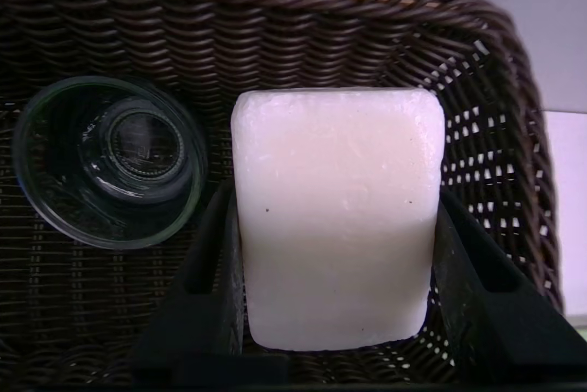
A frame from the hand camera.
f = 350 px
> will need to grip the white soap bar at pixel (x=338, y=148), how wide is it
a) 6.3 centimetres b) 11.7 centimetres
a)
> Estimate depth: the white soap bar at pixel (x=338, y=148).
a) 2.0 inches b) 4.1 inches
b)
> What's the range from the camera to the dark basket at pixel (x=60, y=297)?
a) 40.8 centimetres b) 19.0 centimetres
b)
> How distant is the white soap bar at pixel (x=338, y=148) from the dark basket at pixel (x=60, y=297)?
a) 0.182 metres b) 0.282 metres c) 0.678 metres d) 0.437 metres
a)
